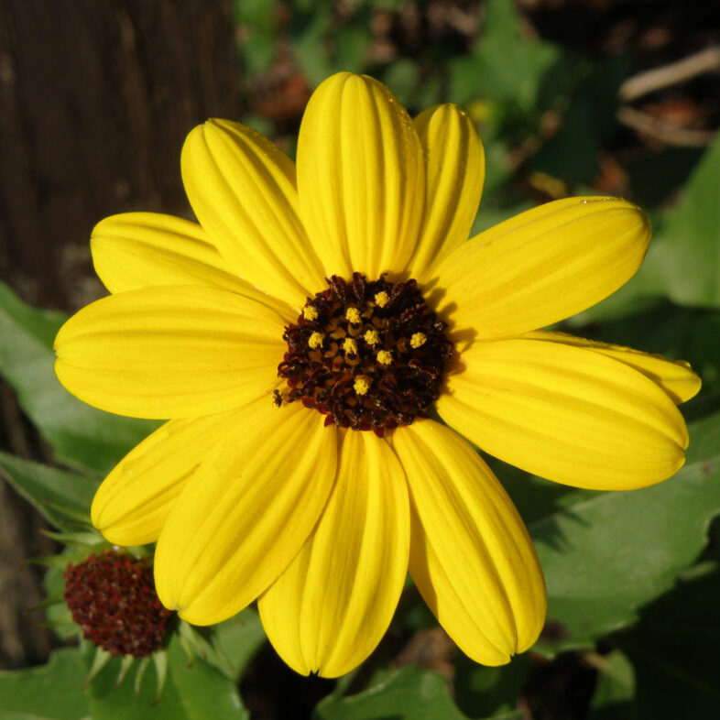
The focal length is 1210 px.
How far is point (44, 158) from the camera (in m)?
0.189
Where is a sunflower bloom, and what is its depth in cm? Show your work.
Position in the image: (358, 380)
Edge pixels: (56, 366), (697, 385)
Apparent span = √((697 − 56)² + (385 − 366)²) = 641 px
Physical span ≈ 6.9 cm
Depth = focal length × physical span ÷ apparent span = 1210 × 6.9 ÷ 641 = 13.0 cm
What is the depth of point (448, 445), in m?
0.132
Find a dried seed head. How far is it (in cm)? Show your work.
Position in the image: (116, 604)
Edge pixels: (81, 562), (156, 649)
Apparent span = √((156 − 81)² + (649 − 562)²) = 115 px
Physical span ≈ 1.3 cm
Depth = focal length × physical span ÷ apparent span = 1210 × 1.3 ÷ 115 = 13.7 cm
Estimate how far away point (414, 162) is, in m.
0.132
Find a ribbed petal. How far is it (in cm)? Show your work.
Position in the image: (565, 414)
Edge pixels: (448, 379), (682, 449)
Apparent span = √((682 − 448)² + (449 − 379)²) = 244 px
Physical span ≈ 2.6 cm
Depth = focal length × physical span ÷ apparent span = 1210 × 2.6 ÷ 244 = 12.9 cm
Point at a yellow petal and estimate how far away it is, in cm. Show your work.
Position in the image: (345, 566)
Edge pixels: (305, 674), (387, 445)
Apparent span = √((387 − 305)² + (674 − 445)²) = 243 px
Physical span ≈ 2.5 cm
Depth = focal length × physical span ÷ apparent span = 1210 × 2.5 ÷ 243 = 12.4 cm
